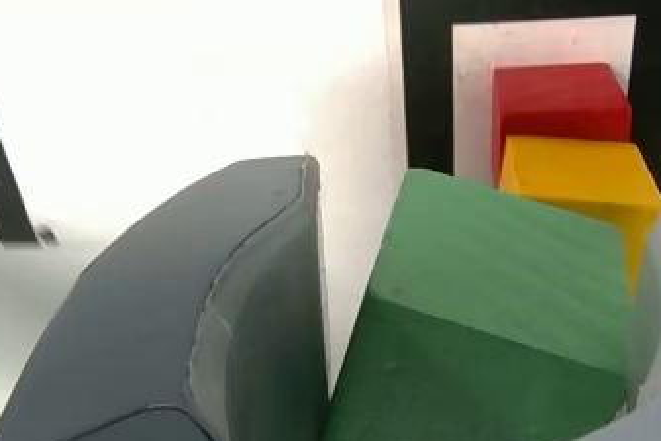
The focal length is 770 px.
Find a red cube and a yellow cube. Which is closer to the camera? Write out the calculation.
Red cube: pixel (559, 100), depth: about 24.6 cm
Yellow cube: pixel (599, 179), depth: about 21.9 cm
Comparison: 21.9 < 24.6
Closer: yellow cube
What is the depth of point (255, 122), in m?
0.302
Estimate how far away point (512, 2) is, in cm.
26.3
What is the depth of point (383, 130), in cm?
29.6
